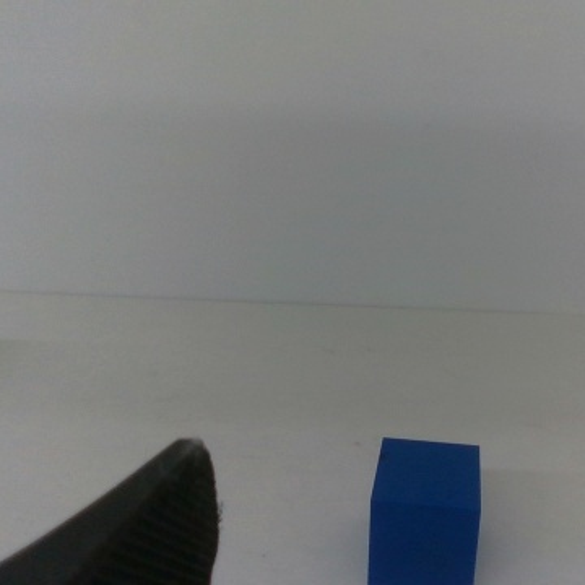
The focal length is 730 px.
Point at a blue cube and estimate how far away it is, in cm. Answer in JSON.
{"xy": [426, 506], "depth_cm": 32.4}
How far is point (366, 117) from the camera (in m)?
0.603
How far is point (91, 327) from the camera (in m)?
0.602
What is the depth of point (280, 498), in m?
0.409
